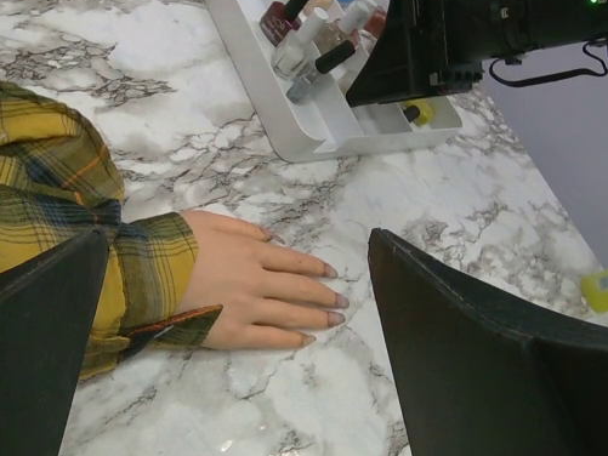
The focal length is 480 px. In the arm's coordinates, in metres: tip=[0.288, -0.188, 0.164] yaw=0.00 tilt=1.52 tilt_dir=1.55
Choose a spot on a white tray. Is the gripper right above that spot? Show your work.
White tray: pixel (322, 127)
Spot straight below the gripper: (129, 336)
Error right in the picture ≈ 0.162 m
Error up in the picture ≈ 0.238 m
Picture right, in the arm's axes = (cos(yaw), sin(yaw)) = (cos(0.00), sin(0.00)) = (1.000, 0.000)
Picture up, in the arm's axes = (-sin(yaw), cos(yaw)) = (0.000, 1.000)
Move = error right · picture right + error up · picture up = 0.162 · (1.000, 0.000) + 0.238 · (0.000, 1.000) = (0.162, 0.238) m
Target = tip + move = (0.288, -0.188) + (0.162, 0.238) = (0.450, 0.050) m
Length of the move = √(0.162² + 0.238²) = 0.288 m
Lined up (within 0.02 m)? 0.288 ≥ 0.02, so no
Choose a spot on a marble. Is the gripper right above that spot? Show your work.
Marble: pixel (103, 29)
Spot straight below the gripper: (129, 336)
Error right in the picture ≈ -0.049 m
Error up in the picture ≈ 0.243 m
Picture right, in the arm's axes = (cos(yaw), sin(yaw)) = (cos(0.00), sin(0.00)) = (1.000, 0.000)
Picture up, in the arm's axes = (-sin(yaw), cos(yaw)) = (0.000, 1.000)
Move = error right · picture right + error up · picture up = -0.049 · (1.000, 0.000) + 0.243 · (0.000, 1.000) = (-0.049, 0.243) m
Target = tip + move = (0.288, -0.188) + (-0.049, 0.243) = (0.239, 0.055) m
Length of the move = √((-0.049)² + 0.243²) = 0.248 m
Lined up (within 0.02 m)? 0.248 ≥ 0.02, so no
